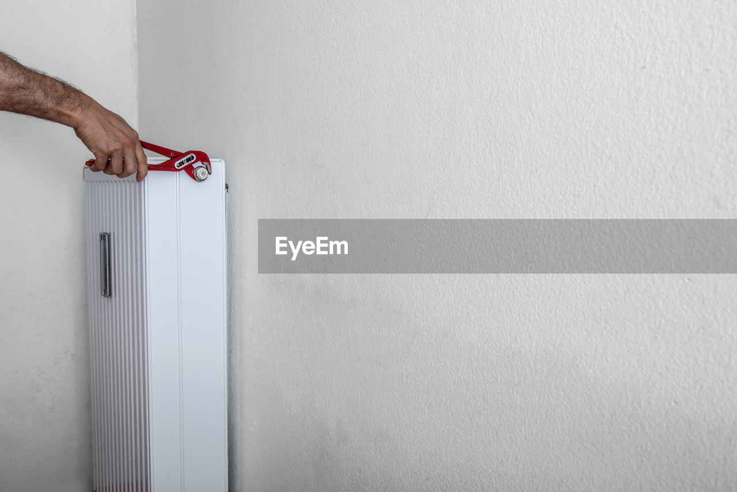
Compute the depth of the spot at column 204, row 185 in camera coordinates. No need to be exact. The estimated depth of the spot at column 204, row 185 from the camera is 143 cm.
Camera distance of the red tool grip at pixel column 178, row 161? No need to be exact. From the viewpoint of this photo, the red tool grip at pixel column 178, row 161 is 138 cm away.
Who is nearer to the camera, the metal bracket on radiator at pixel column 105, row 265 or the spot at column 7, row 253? Of the two, the metal bracket on radiator at pixel column 105, row 265 and the spot at column 7, row 253, the one nearest the camera is the metal bracket on radiator at pixel column 105, row 265.
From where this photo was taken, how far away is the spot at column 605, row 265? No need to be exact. From the viewpoint of this photo, the spot at column 605, row 265 is 89 cm away.
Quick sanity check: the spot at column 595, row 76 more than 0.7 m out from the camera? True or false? True.
